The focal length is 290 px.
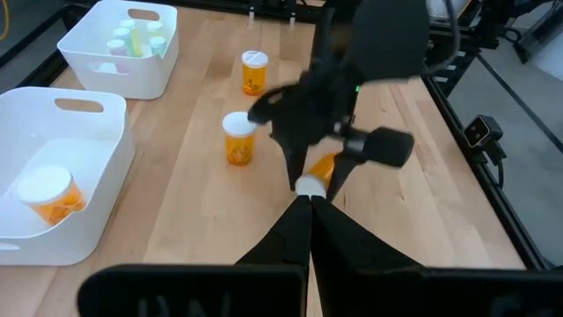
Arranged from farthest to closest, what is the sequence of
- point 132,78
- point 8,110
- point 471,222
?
point 132,78
point 471,222
point 8,110

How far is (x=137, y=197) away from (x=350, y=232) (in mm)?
346

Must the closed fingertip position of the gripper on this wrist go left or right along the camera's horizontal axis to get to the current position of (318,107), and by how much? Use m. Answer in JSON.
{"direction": "right", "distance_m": 0.022}

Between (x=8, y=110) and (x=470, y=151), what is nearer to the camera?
(x=8, y=110)

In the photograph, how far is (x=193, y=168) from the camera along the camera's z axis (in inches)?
15.62

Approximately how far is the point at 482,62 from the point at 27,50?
12.892 ft

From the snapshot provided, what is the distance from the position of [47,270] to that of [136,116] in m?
0.244

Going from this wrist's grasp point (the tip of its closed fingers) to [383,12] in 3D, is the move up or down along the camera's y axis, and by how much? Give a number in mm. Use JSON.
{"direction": "up", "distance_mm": 126}

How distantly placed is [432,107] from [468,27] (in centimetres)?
44.8

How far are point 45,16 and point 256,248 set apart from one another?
3.088 m

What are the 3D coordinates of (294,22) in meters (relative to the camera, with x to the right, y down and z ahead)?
(0.027, -0.369, 0.754)

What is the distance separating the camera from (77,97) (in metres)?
0.355

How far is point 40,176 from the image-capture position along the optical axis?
0.890 feet

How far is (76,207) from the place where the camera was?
0.990 feet

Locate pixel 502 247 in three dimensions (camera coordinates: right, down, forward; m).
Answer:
(0.294, 0.116, 0.379)

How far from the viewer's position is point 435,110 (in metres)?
0.575

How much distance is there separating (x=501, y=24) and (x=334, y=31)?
0.793 metres

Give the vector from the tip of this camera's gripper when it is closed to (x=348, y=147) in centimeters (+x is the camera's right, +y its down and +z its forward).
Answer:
(5.9, -3.4, 19.4)

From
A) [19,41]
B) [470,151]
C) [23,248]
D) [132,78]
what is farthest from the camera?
[19,41]

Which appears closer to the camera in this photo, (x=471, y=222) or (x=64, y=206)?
(x=64, y=206)

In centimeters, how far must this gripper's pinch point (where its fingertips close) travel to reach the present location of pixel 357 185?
32.3

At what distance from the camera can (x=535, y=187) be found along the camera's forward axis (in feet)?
5.770

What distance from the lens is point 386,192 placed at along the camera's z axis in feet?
1.364

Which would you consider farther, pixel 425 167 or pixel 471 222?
pixel 425 167

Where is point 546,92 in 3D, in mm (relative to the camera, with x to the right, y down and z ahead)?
(2407, -627, 2585)

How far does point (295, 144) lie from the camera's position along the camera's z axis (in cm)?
32.4

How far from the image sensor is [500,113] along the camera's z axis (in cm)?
227.8
